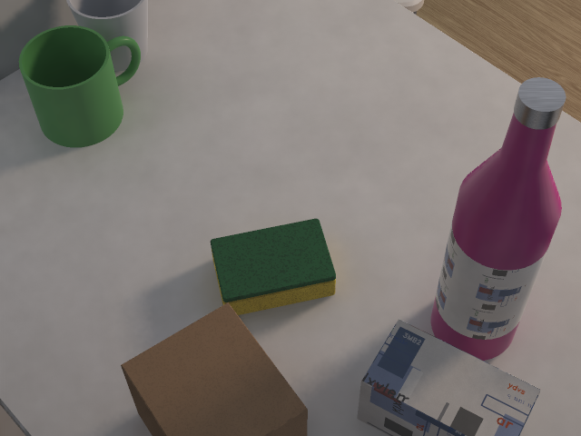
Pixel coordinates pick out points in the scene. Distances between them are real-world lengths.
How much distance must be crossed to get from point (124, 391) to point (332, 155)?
32.3 centimetres

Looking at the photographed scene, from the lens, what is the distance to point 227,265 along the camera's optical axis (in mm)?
835

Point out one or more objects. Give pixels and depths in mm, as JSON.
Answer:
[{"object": "bottle", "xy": [501, 230], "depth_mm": 659}, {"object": "sponge", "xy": [273, 266], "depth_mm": 834}]

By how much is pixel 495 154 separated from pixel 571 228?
0.912ft

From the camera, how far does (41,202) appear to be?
36.29 inches

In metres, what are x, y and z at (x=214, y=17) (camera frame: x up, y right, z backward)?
(0.233, -0.088, -1.074)

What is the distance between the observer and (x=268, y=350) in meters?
0.823

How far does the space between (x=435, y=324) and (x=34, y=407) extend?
1.171 ft

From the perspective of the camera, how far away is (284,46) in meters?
1.044

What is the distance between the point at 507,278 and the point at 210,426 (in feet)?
0.821

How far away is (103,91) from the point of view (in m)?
0.923

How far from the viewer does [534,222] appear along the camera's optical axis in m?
0.655

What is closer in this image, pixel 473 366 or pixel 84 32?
pixel 473 366

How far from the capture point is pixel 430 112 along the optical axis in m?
0.984

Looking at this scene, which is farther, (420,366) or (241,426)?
(420,366)

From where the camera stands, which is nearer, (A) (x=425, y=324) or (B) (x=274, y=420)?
(B) (x=274, y=420)

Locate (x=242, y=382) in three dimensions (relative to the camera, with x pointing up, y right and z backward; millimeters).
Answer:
(-126, -36, -703)

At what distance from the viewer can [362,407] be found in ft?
2.492
